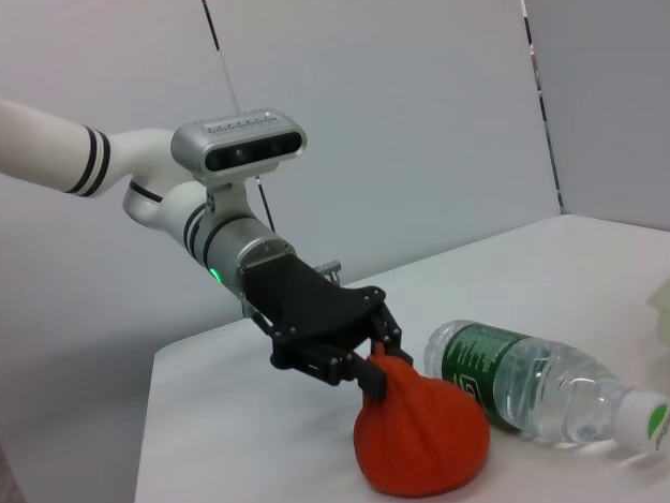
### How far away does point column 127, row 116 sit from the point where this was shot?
approximately 792 millimeters

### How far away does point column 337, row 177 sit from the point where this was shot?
approximately 869 millimeters

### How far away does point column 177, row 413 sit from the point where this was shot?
approximately 613 millimeters

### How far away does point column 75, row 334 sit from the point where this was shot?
approximately 815 millimeters

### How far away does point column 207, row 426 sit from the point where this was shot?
approximately 566 millimeters

